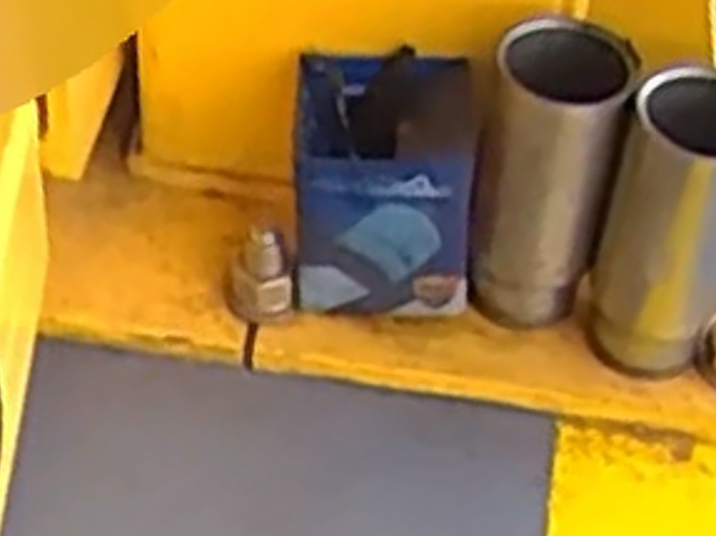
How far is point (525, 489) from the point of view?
68.5 cm

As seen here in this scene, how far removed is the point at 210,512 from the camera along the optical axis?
67.3 centimetres

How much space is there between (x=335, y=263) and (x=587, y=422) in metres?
0.126

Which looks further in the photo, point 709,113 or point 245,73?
point 245,73

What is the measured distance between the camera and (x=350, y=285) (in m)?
0.712

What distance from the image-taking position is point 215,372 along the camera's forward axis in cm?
71.8

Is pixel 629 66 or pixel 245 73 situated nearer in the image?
pixel 629 66

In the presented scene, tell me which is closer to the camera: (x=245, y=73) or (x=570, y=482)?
(x=570, y=482)

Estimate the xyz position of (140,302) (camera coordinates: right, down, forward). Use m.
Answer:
(-0.094, 0.015, 0.722)

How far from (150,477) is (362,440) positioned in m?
0.089

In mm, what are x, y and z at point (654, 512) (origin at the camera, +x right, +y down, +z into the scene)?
(122, 101, 680)

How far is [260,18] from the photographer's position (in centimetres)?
75.6

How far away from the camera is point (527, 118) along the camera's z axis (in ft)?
2.164

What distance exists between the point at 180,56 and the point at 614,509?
281 millimetres

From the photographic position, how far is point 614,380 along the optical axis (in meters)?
0.711

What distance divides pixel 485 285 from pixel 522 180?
55 millimetres

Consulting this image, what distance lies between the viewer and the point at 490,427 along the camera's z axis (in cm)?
70.2

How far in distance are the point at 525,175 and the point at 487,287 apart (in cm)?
6.0

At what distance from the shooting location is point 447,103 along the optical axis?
70.2cm

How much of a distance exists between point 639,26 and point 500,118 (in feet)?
0.223

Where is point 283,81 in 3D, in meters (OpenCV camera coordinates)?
(-0.033, -0.084, 0.751)
